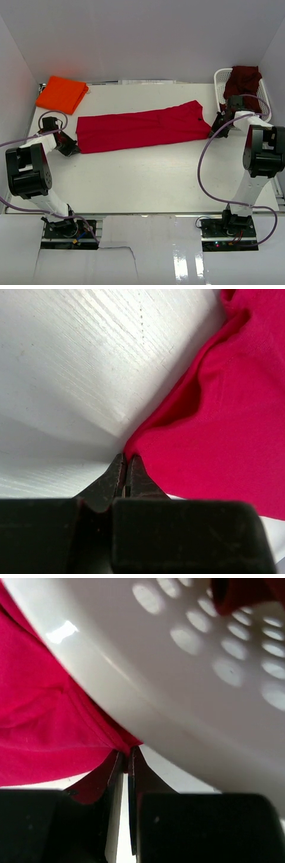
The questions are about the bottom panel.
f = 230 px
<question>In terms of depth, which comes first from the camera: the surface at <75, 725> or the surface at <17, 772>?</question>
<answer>The surface at <75, 725>.</answer>
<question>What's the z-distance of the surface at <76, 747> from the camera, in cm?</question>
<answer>Approx. 17.5cm.</answer>
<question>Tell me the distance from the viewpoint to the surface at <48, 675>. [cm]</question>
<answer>Approx. 16.1cm.</answer>
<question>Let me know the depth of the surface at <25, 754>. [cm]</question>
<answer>Approx. 19.2cm.</answer>
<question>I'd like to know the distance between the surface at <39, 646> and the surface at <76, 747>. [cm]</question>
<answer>Approx. 7.6cm.</answer>
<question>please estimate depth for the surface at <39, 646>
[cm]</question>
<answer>Approx. 15.2cm.</answer>
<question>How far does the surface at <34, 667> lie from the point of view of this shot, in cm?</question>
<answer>Approx. 16.0cm.</answer>
